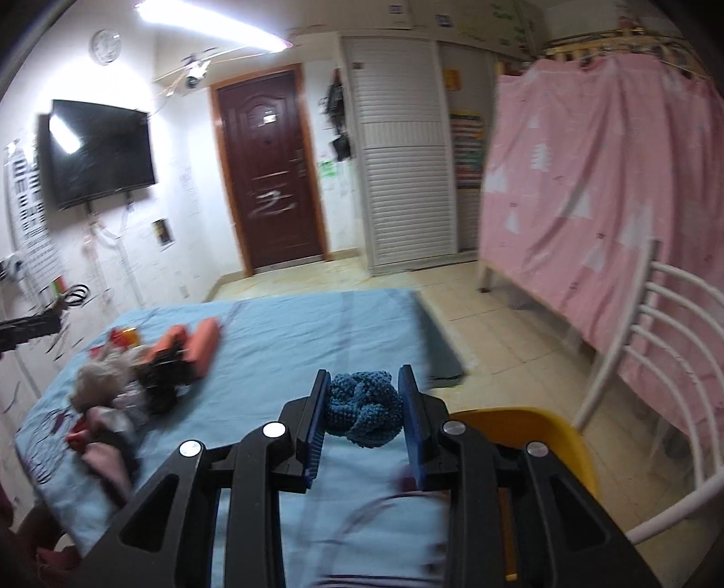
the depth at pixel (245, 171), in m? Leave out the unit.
2.30
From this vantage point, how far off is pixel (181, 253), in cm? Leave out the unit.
186
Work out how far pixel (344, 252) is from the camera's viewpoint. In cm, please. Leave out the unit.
278
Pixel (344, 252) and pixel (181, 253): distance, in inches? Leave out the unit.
61
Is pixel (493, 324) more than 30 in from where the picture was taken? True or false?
True.
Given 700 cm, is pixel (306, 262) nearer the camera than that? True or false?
True.
